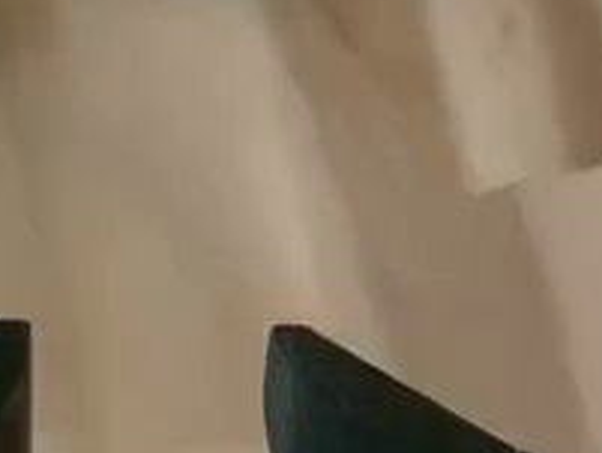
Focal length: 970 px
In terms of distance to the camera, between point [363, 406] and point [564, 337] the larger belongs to point [564, 337].
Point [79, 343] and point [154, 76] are 73 mm apart.
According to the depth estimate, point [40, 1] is 251 mm from the camera.
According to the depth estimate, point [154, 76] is 254 mm from the camera.
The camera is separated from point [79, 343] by 249 mm.
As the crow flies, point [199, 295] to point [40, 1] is 89 mm.
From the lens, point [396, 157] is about 262 mm away.
